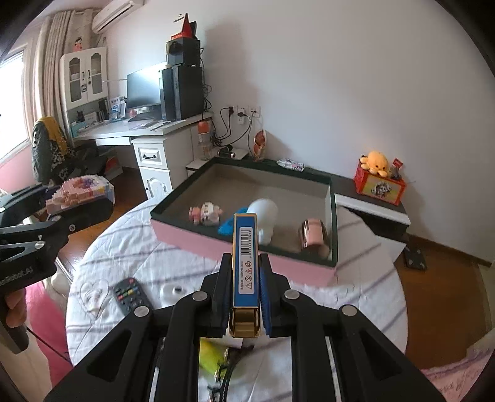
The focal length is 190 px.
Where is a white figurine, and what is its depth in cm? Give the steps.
Pixel: (265, 210)
Endpoints: (258, 199), (271, 236)
Span in pixels = √((271 - 258)² + (236 - 199)²) = 39 px
Real span ≈ 6.0 cm
Depth = focal length × real span / span in pixels = 190 × 6.0 / 39 = 29.2 cm
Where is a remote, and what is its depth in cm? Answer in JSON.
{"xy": [129, 295], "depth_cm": 20.6}
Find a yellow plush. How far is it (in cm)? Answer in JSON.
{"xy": [375, 162], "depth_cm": 88.8}
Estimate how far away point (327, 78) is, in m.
0.87
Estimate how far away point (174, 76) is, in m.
0.88
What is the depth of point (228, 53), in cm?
97.0
